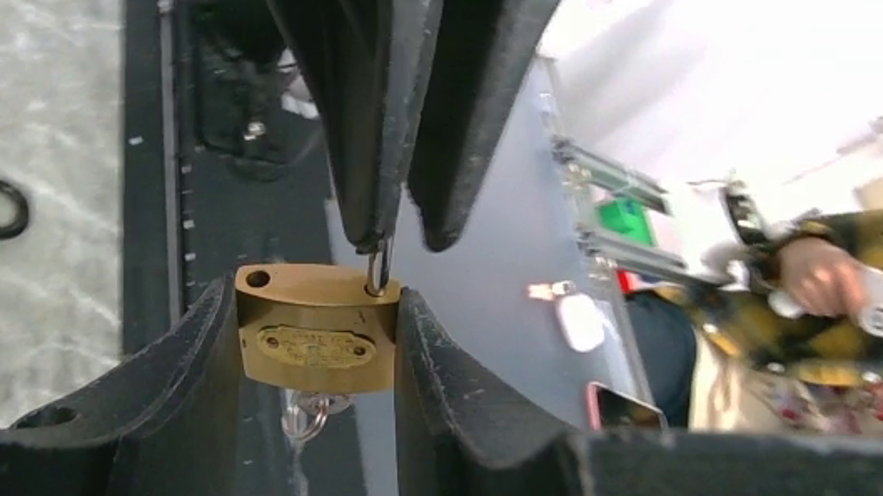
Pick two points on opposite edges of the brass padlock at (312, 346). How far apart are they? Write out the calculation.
Physical size ≈ 3.0 cm
Edges: (309, 392), (319, 265)
Size in pixels = √((319 - 309)² + (392 - 265)²) = 127 px
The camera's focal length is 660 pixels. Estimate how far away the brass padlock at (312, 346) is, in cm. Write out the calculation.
Depth = focal length · physical size / size in pixels = 660 · 3.0 / 127 = 15.6 cm
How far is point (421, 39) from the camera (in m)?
0.103
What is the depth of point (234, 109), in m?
0.443
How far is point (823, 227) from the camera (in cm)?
86.1
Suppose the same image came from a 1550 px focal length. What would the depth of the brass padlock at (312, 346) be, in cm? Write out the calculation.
Depth = focal length · physical size / size in pixels = 1550 · 3.0 / 127 = 36.6 cm
